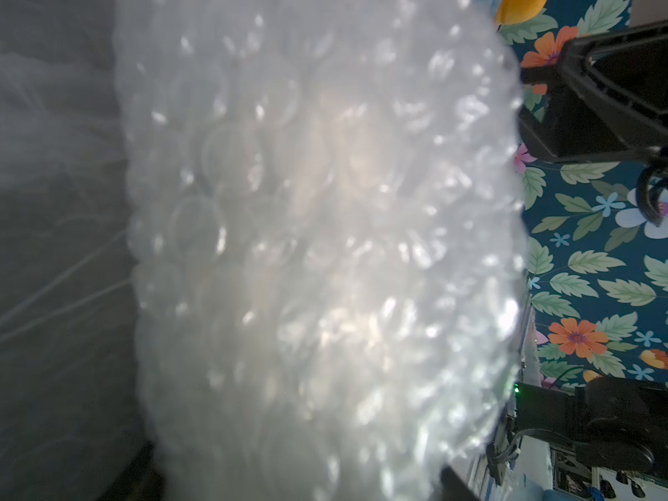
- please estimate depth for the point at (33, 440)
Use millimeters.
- 58 mm
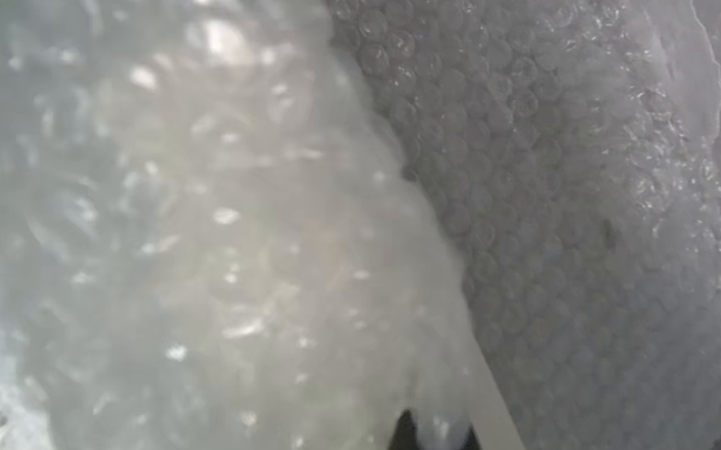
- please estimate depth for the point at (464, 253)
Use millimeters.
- 171 mm
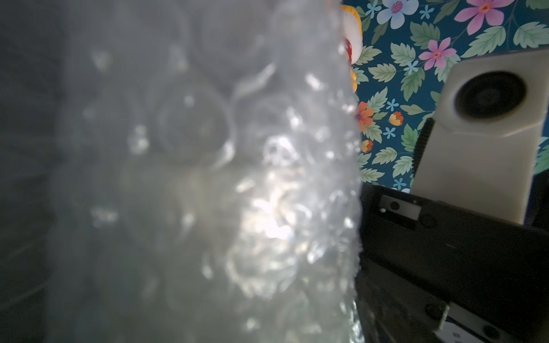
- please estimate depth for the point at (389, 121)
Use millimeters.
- 524 mm
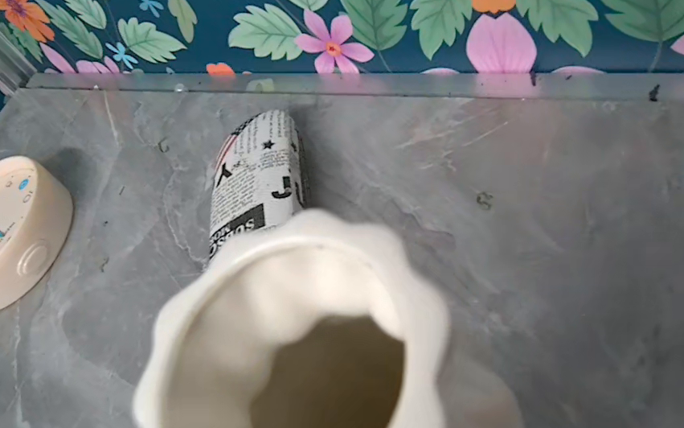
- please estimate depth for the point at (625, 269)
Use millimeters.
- 260 mm
